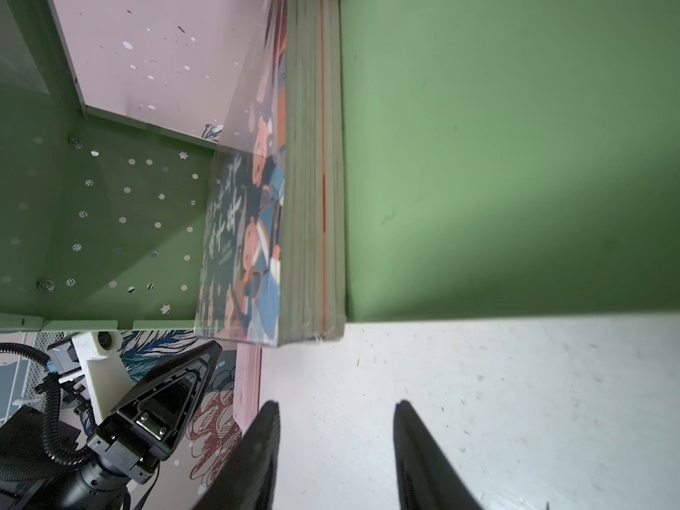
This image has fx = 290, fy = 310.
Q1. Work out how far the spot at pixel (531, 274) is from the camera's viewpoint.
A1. Around 5.8 cm.

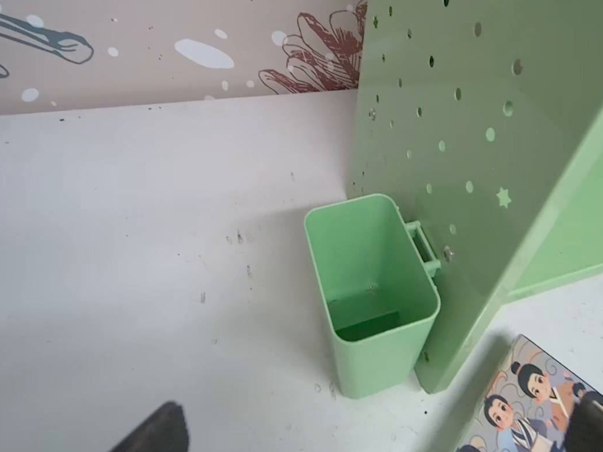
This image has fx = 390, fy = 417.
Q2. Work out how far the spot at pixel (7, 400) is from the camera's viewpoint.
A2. Around 30.2 cm.

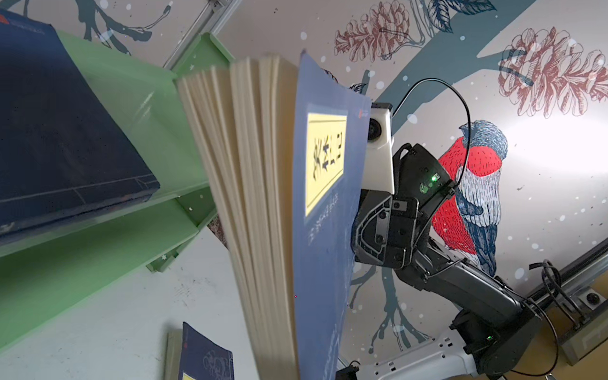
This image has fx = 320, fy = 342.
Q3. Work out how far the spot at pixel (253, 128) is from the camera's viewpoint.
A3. Around 8.3 cm.

